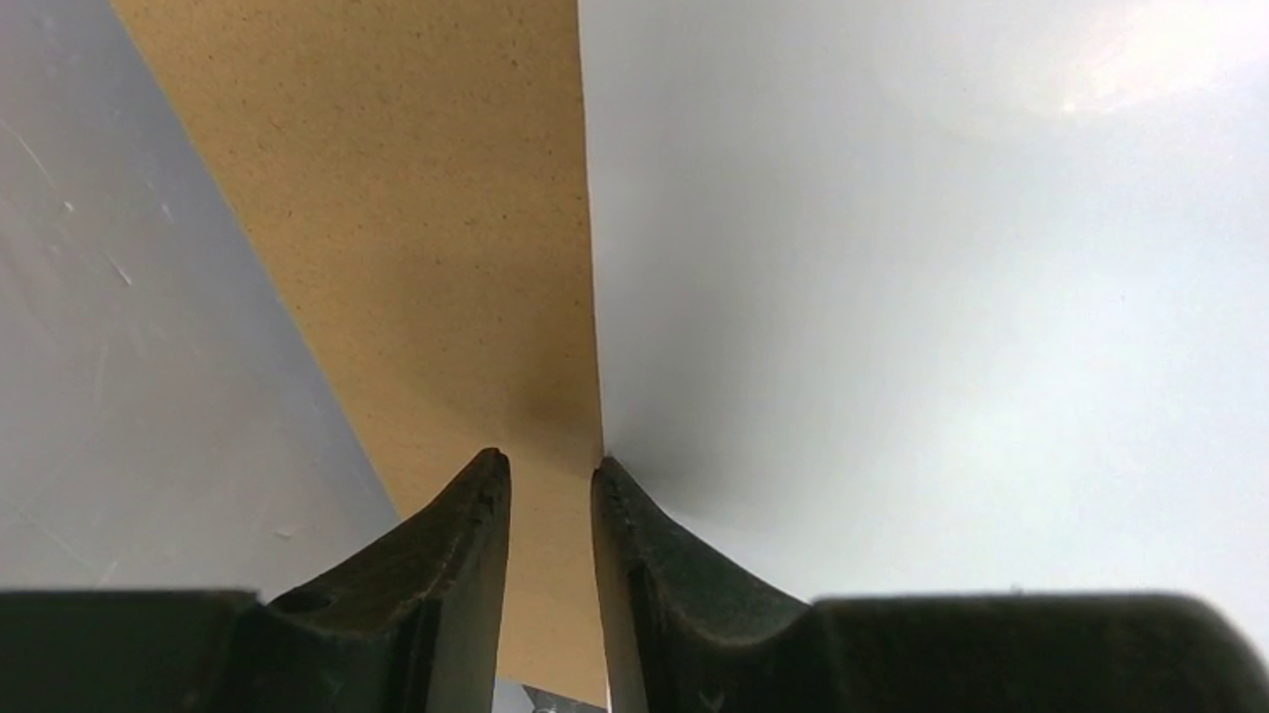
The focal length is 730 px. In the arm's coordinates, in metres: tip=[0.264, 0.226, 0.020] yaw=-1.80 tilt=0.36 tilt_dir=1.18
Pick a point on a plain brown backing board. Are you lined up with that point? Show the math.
Plain brown backing board: pixel (367, 83)
Spot straight below the gripper: (553, 457)
Offset right in the picture ≈ -0.029 m
Offset up in the picture ≈ 0.074 m
Picture right, in the arm's axes = (cos(yaw), sin(yaw)) = (cos(-1.80), sin(-1.80)) = (-0.227, -0.974)
Picture up, in the arm's axes = (-sin(yaw), cos(yaw)) = (0.974, -0.227)
Move = offset right × picture right + offset up × picture up = -0.029 × (-0.227, -0.974) + 0.074 × (0.974, -0.227) = (0.079, 0.011) m
Goal = tip + move = (0.264, 0.226) + (0.079, 0.011) = (0.343, 0.237) m
Length of the move = √(0.079² + 0.011²) = 0.080 m
Lined up (within 0.02 m)? 0.080 ≥ 0.02, so no
